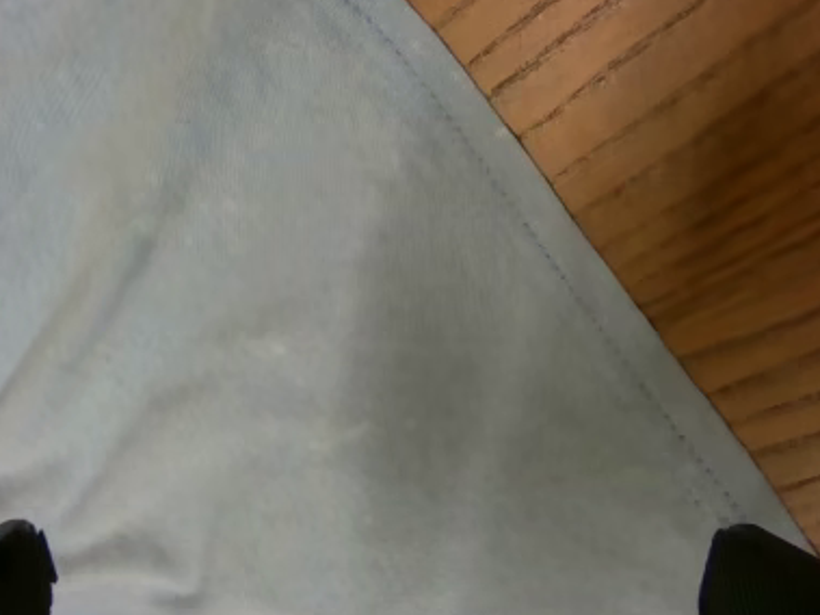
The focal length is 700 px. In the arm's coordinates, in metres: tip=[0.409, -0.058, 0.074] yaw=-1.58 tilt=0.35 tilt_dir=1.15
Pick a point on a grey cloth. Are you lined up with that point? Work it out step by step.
Grey cloth: at (154, 286)
Spot straight below the gripper: (486, 355)
Error right in the picture ≈ -0.094 m
Error up in the picture ≈ 0.008 m
Picture right, in the arm's axes = (cos(yaw), sin(yaw)) = (cos(-1.58), sin(-1.58)) = (-0.009, -1.000)
Picture up, in the arm's axes = (-sin(yaw), cos(yaw)) = (1.000, -0.009)
Move = error right × picture right + error up × picture up = -0.094 × (-0.009, -1.000) + 0.008 × (1.000, -0.009) = (0.009, 0.094) m
Goal = tip + move = (0.409, -0.058) + (0.009, 0.094) = (0.418, 0.036) m
Length of the move = √(0.009² + 0.094²) = 0.094 m
Lined up (within 0.02 m)? 0.094 ≥ 0.02, so no
